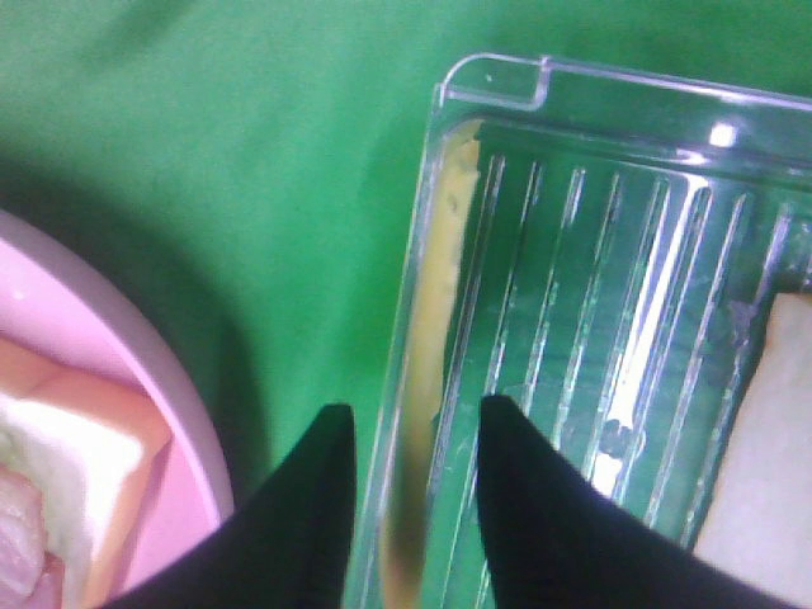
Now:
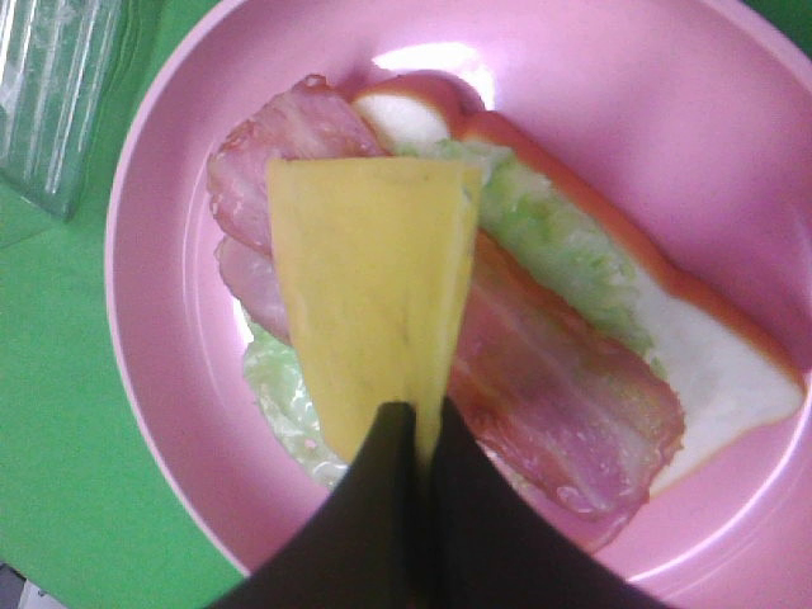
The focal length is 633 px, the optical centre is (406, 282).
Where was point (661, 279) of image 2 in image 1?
[8, 388]
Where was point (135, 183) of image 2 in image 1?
out of view
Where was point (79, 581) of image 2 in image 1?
out of view
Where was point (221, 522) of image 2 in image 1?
out of view
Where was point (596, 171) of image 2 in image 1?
out of view
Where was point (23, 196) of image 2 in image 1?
out of view
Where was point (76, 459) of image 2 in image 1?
out of view
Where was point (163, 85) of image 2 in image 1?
out of view
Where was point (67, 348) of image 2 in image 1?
out of view
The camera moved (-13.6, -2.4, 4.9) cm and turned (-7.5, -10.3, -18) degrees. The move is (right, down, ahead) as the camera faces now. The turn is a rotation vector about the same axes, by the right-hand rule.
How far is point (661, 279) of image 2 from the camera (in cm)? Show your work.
Match in image 1: (8, 388)
Lens distortion: small
Without the rotation = (8, 388) rotated by (7.5, 10.3, 18) degrees = (152, 200)
Disparity in x = 152 - 661 = -509 px
Pixels from centre = 152 - 406 = -254 px
Depth = (focal length * move right - pixels from centre * move ahead) / disparity = (633 * (-13.6) - (-254) * 4.9) / (-509) = (-8608.8 - (-1244.6)) / (-509) = -7364.2 / (-509) = 14.5 cm
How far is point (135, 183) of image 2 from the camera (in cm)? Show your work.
Match in image 1: out of view, so can't triangulate
Depth ~ 18.2 cm
